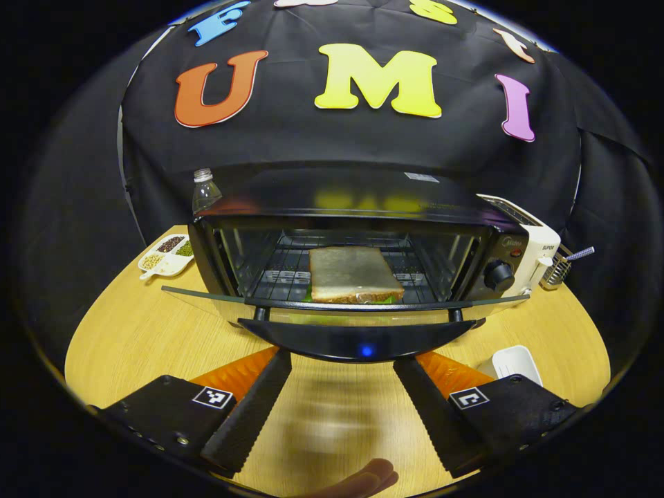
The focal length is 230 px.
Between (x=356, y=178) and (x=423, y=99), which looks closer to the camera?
(x=356, y=178)

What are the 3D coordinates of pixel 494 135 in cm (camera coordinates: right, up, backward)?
(45.5, 37.7, -42.3)

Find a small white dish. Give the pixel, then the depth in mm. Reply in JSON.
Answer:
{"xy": [515, 363], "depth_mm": 167}

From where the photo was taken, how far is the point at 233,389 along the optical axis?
77mm

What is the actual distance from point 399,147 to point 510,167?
0.37m

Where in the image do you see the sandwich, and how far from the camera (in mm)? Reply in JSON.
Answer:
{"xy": [353, 276], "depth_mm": 254}

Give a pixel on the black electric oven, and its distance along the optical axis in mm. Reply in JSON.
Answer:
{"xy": [349, 227], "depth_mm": 160}

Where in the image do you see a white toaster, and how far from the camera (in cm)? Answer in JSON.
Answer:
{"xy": [532, 249], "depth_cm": 21.2}

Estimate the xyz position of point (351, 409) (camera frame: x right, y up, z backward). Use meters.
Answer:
(0.016, -0.193, -0.176)

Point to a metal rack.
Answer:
(559,265)

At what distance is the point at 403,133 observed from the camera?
47.4 centimetres

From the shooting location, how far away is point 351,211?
0.540 feet

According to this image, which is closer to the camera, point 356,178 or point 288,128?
point 356,178

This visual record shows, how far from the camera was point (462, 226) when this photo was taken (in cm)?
15.4

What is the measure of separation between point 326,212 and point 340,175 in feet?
0.46

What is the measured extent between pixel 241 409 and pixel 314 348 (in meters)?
0.05

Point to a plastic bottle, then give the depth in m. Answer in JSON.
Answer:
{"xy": [205, 189], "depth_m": 0.294}

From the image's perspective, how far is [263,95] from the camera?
0.42m

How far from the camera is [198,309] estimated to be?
29.5 cm

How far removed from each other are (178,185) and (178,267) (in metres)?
0.36

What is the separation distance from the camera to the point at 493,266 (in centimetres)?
16.2

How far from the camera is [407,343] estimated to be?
0.342ft

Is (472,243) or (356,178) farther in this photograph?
(356,178)
